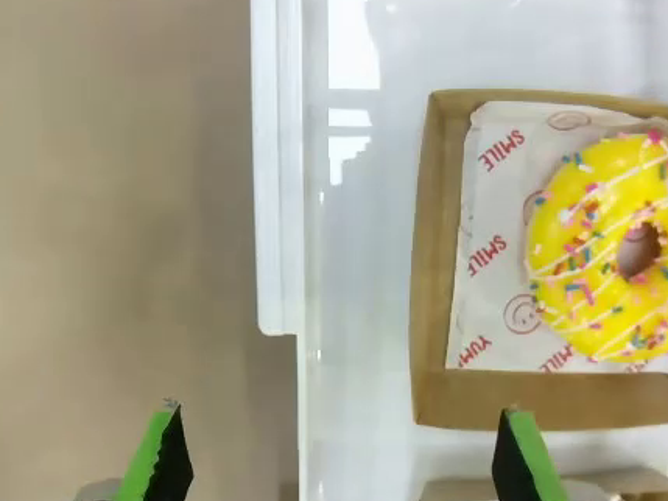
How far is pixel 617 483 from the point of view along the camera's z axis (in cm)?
23.3

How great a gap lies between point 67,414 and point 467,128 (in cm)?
25.1

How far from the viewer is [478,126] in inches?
8.35

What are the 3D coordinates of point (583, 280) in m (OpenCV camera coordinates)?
(0.092, 0.011, 0.196)

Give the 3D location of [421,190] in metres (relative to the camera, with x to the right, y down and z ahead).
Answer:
(0.033, -0.023, 0.210)

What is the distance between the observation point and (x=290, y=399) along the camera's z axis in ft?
0.860

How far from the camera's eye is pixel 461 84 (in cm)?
21.1

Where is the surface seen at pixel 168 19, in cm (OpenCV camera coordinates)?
(-7.0, -9.9, 22.1)

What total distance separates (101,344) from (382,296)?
5.59 inches

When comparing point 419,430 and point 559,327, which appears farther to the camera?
point 419,430

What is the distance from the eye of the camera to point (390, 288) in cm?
23.7

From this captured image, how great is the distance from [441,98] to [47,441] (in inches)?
10.96

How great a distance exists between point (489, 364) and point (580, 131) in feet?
0.352

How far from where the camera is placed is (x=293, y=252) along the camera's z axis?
0.713ft

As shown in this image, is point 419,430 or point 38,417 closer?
point 419,430

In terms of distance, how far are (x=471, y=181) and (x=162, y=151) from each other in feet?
0.431

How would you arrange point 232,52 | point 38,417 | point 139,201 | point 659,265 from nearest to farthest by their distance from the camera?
point 659,265
point 232,52
point 139,201
point 38,417

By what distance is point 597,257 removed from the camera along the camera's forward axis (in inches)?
7.59

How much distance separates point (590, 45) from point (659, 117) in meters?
0.040

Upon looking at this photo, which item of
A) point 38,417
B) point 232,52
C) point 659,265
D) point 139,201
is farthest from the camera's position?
point 38,417

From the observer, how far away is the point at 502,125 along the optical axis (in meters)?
0.212

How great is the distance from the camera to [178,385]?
26.6 centimetres
